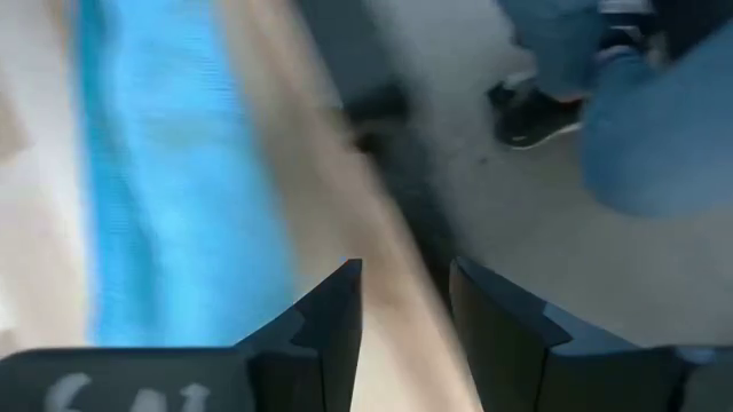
viewer distance to the blue cloth at <191, 275> - 16 centimetres
the blue cloth at <191, 275> left/right from fingers - 9 centimetres left
